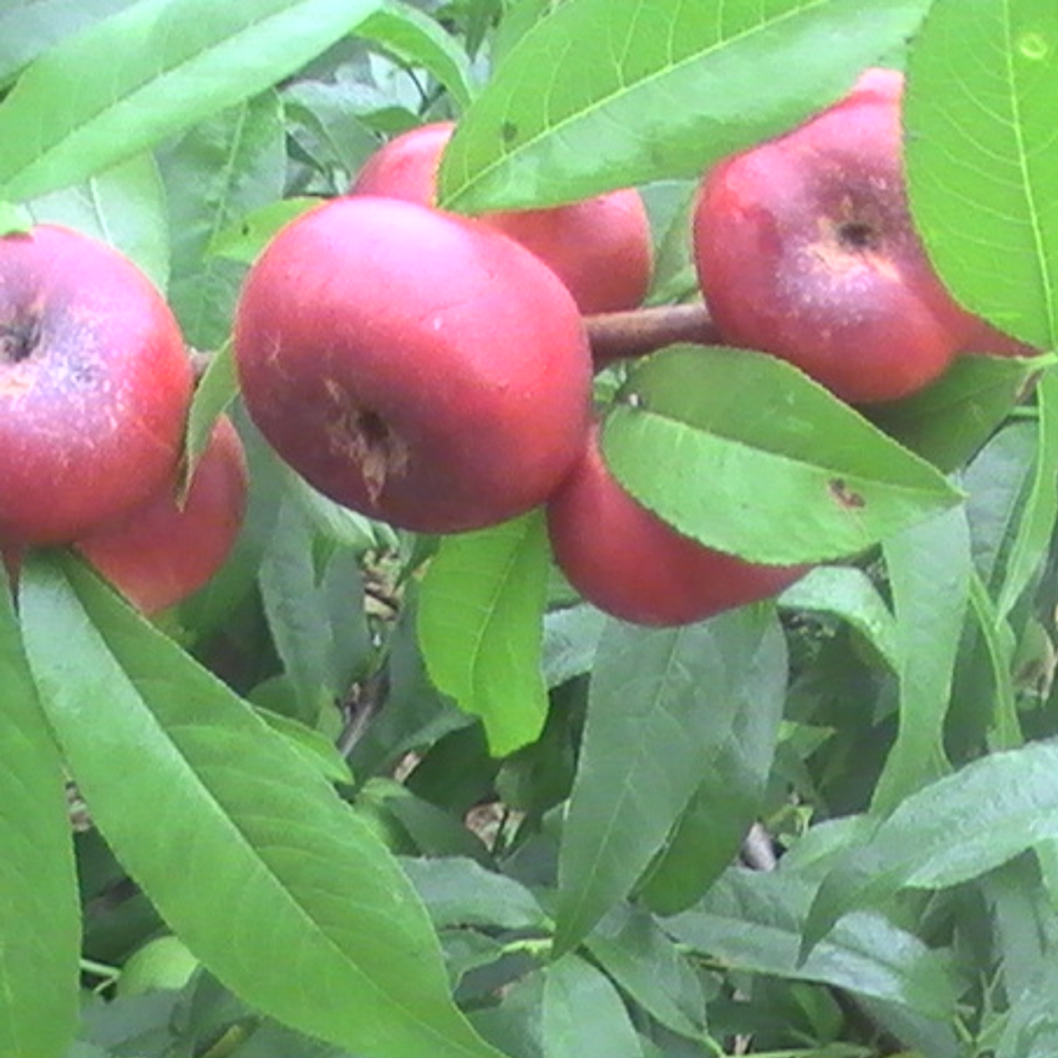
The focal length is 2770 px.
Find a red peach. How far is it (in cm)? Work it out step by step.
Location: (412, 365)
Opposite edges: (253, 267), (575, 458)
Apparent span = √((575 - 253)² + (458 - 267)²) = 374 px
True span ≈ 6.2 cm
Depth = focal length × true span / apparent span = 2770 × 6.2 / 374 = 45.9 cm
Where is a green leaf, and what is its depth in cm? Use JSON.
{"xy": [237, 837], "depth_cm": 50.6}
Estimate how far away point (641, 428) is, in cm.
48.2
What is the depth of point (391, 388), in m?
0.455
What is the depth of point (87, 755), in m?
0.493
